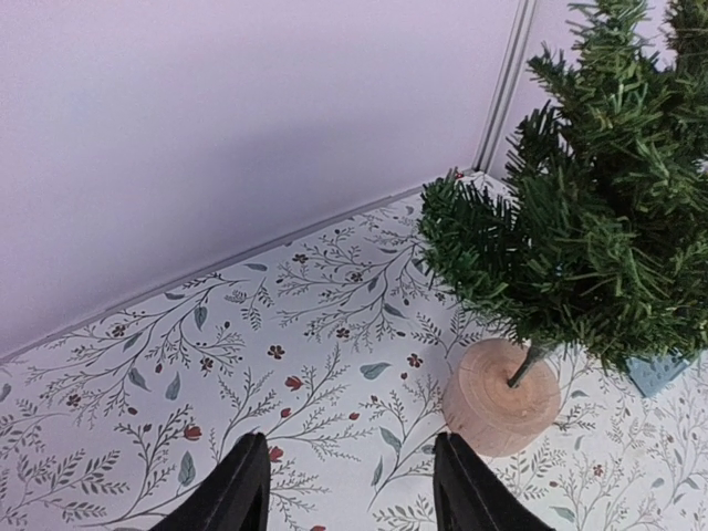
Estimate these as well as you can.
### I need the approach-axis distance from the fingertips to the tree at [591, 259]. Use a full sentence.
Along where the gripper points, the separation between its tips and the tree at [591, 259] is 6 cm.

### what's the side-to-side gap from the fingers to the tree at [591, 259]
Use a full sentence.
In the left-right direction, the tree at [591, 259] is displaced from the claw by 10 cm to the right.

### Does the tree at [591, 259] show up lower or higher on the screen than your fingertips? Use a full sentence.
The tree at [591, 259] is higher in the picture.

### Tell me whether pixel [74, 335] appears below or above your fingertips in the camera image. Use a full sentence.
In the camera image, pixel [74, 335] is above the fingertips.

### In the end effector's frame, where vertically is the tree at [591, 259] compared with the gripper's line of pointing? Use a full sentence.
Relative to where the jaws point in the wrist view, the tree at [591, 259] is 3 cm up.

